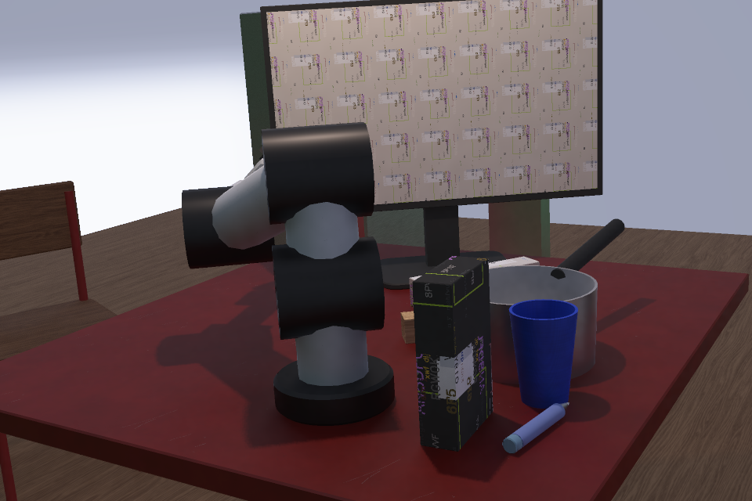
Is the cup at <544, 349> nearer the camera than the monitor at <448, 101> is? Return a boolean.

true

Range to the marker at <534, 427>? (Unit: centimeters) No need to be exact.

89 centimeters

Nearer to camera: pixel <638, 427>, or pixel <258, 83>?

pixel <638, 427>

